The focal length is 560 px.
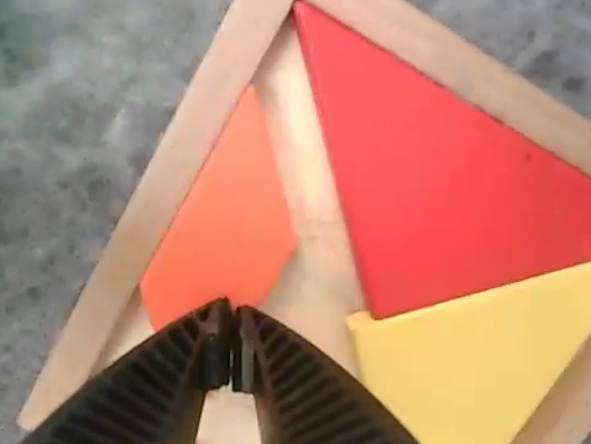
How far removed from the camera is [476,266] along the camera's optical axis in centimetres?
12.4

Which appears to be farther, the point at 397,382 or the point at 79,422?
the point at 397,382

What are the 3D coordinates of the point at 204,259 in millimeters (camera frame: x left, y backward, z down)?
(20, -120, 8)

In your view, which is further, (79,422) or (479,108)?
(479,108)

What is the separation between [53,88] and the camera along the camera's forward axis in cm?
11.6

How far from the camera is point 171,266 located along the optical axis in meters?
0.12

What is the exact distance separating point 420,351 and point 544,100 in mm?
60

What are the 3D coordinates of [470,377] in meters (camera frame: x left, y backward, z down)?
(-0.040, -0.131, 0.036)

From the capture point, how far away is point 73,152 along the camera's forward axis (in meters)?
0.12

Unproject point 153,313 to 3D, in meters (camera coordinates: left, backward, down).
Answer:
(0.032, -0.123, 0.020)

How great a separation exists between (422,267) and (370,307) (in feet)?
0.05

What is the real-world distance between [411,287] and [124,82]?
7.6cm

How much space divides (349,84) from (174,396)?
0.222 ft

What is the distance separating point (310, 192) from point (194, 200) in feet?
0.08

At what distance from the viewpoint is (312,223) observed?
12.5cm

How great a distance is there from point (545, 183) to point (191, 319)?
7.9cm

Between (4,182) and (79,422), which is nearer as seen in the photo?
(79,422)

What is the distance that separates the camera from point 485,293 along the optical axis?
12.6 cm

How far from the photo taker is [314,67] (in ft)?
0.36

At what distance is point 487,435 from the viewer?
13.6cm

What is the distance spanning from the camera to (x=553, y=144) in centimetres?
11.9
